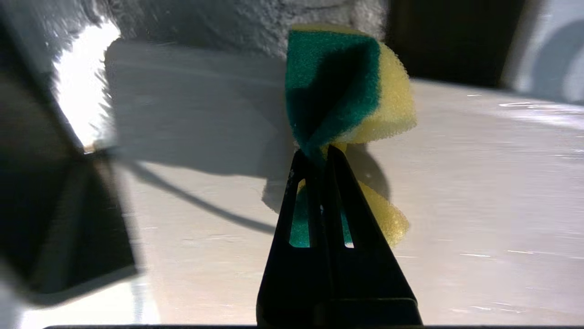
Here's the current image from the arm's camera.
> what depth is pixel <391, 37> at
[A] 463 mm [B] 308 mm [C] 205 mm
A
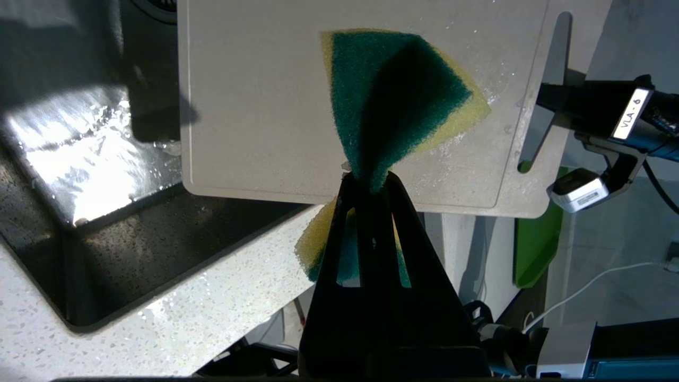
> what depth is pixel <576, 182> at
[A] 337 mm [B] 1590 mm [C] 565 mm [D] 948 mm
A
